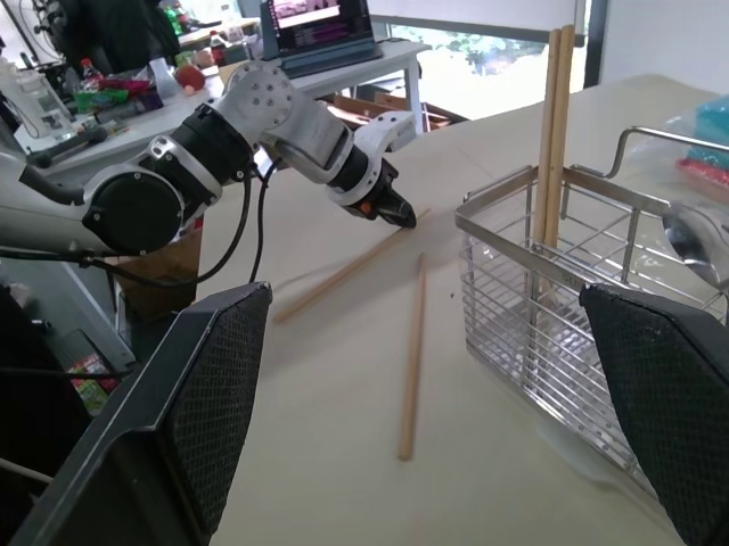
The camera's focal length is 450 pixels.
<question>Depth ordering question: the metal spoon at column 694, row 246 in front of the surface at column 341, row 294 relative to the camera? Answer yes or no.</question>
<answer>Yes.</answer>
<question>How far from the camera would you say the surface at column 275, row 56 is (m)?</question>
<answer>1.38 m or so.</answer>
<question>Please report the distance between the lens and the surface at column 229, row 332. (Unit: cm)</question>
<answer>It's about 8 cm away.</answer>
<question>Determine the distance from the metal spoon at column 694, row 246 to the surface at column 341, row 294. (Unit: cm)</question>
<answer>31 cm</answer>
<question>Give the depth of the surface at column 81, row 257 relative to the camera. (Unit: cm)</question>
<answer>34 cm or so.</answer>
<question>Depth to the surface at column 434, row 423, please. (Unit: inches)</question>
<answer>Close to 13 in.</answer>
